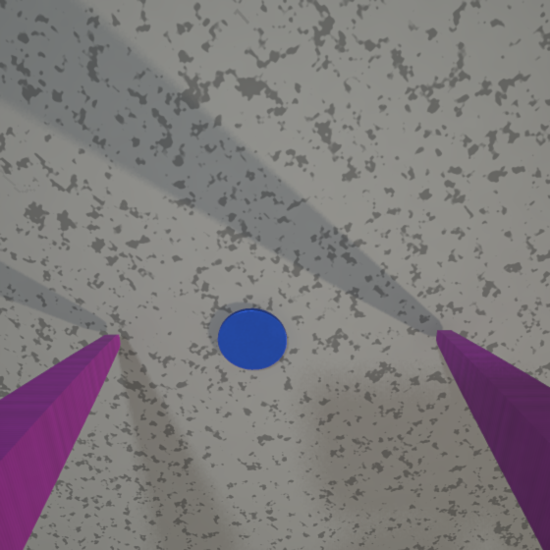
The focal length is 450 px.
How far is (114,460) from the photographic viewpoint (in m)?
0.166

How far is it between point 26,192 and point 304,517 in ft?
0.502

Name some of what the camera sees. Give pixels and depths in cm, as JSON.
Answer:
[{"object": "coin", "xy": [252, 339], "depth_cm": 14.2}]

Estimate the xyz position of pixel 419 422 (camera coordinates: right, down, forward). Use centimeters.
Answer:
(5.1, 5.2, 15.7)

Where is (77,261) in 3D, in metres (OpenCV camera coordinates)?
(-0.060, -0.004, 0.135)

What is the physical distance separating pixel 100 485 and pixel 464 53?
0.187 metres

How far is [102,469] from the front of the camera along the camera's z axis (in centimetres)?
16.8

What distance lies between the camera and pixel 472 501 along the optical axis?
0.562 feet

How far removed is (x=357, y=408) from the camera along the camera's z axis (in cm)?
15.4

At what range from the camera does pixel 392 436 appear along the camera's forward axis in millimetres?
159

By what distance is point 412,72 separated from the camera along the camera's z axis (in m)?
0.112

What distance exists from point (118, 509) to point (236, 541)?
4.9 cm

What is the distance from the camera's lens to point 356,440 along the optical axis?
0.526 ft

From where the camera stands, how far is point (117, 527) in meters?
0.181
